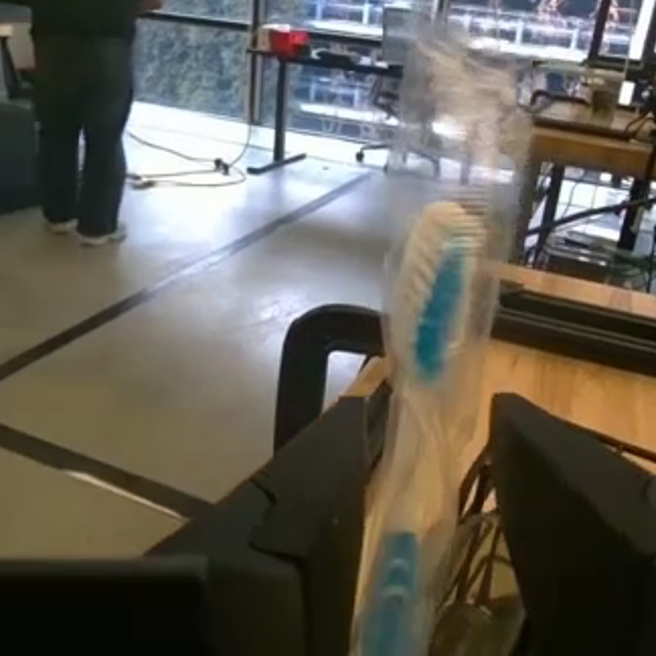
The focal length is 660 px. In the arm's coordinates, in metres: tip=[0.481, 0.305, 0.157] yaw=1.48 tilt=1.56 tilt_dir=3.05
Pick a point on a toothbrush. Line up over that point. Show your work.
Toothbrush: at (444, 241)
Spot straight below the gripper: (435, 412)
Error right in the image ≈ -0.002 m
Error up in the image ≈ 0.006 m
Image right, in the arm's axes = (cos(yaw), sin(yaw)) = (cos(1.48), sin(1.48)) = (0.091, 0.996)
Image up, in the arm's axes = (-sin(yaw), cos(yaw)) = (-0.996, 0.091)
Move = error right * image right + error up * image up = -0.002 * (0.091, 0.996) + 0.006 * (-0.996, 0.091) = (-0.006, -0.001) m
Goal = tip + move = (0.481, 0.305) + (-0.006, -0.001) = (0.475, 0.304) m
Length of the move = sqrt((-0.006)^2 + (-0.001)^2) = 0.006 m
Lined up already (within 0.02 m)? 0.006 < 0.02, so yes
